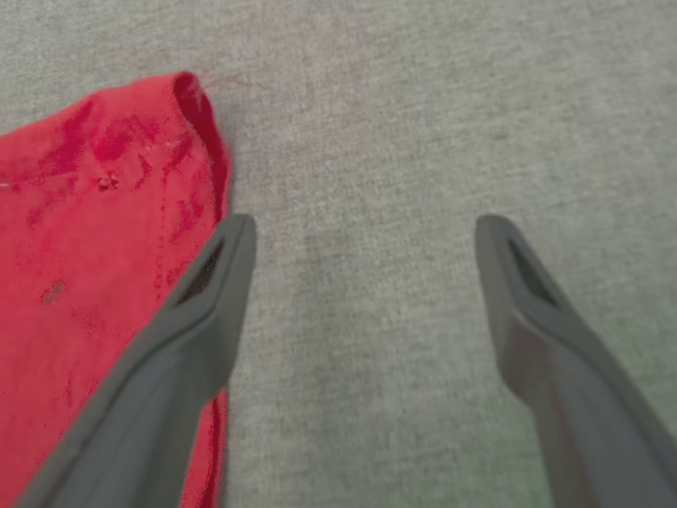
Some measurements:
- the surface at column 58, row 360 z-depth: 5 inches
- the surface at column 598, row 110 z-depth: 5 inches
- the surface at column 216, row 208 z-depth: 5 inches
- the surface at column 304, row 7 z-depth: 6 inches
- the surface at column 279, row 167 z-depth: 6 inches
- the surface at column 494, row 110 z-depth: 5 inches
